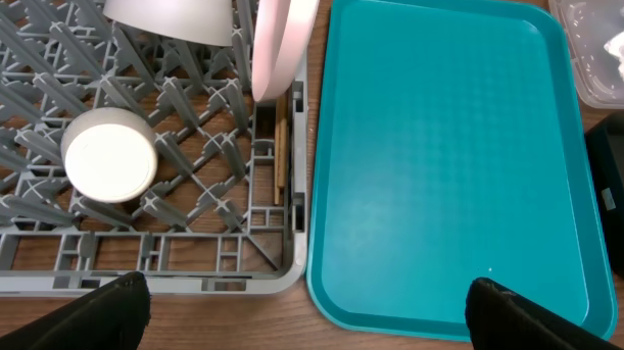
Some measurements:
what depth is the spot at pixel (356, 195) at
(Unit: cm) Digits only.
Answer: 35.0
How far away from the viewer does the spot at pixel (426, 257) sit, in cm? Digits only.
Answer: 33.5
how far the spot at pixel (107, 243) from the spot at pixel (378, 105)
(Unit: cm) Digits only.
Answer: 31.6
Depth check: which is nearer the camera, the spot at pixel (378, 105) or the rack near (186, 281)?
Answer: rack near (186, 281)
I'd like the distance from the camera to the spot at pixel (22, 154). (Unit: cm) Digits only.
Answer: 32.7
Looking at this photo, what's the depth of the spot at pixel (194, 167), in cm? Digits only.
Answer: 32.6
